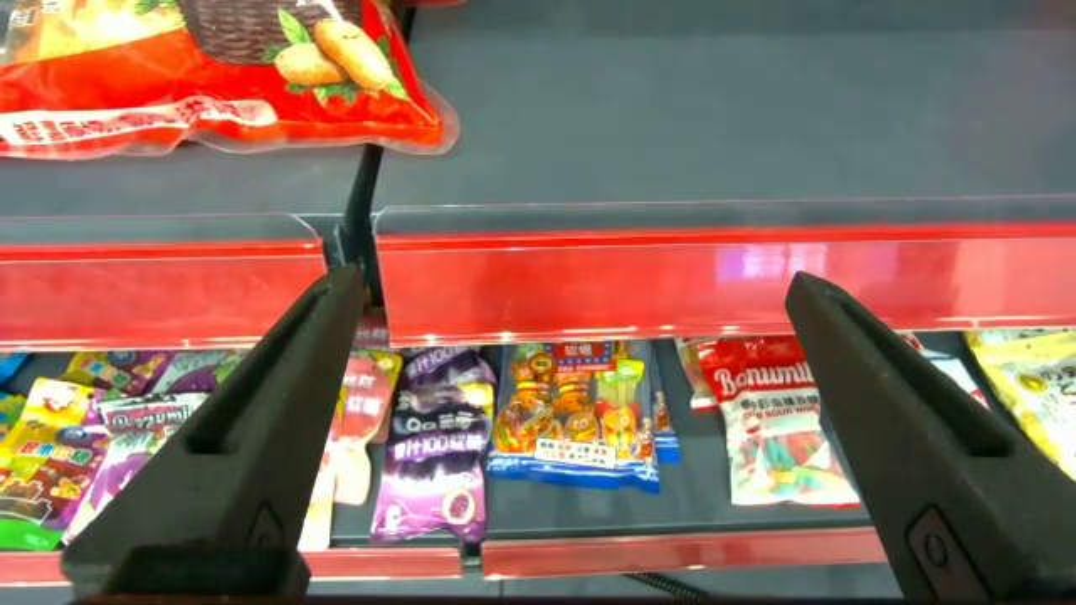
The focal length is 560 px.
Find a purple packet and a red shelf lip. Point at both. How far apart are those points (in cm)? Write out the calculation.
Purple packet: at (431, 494), depth: about 48.2 cm
Red shelf lip: at (791, 547), depth: about 47.8 cm
Difference across the image: about 31.5 cm
Depth difference = 48.2 - 47.8 = 0.4 cm
Straight-line distance = sqrt(difference across the image^2 + depth difference^2) = sqrt(31.5^2 + 0.4^2) = 31.5 cm
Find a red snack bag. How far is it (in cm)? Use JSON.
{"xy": [137, 74], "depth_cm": 19.1}
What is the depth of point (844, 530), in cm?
47.6
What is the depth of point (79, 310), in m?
0.17
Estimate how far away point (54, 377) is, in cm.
55.1
